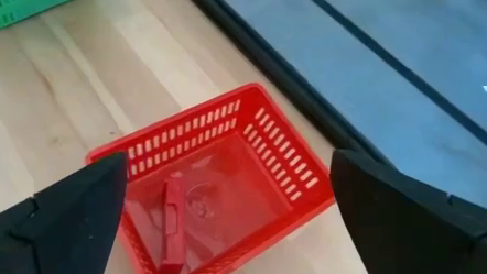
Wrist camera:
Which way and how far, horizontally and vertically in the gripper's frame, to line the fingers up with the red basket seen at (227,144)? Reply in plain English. The alignment correction needed for the red basket seen at (227,144) in the gripper's frame is 1.4 centimetres right and 9.2 centimetres down.
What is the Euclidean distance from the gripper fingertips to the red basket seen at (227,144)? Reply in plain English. The red basket lies roughly 21.7 centimetres from the fingertips.
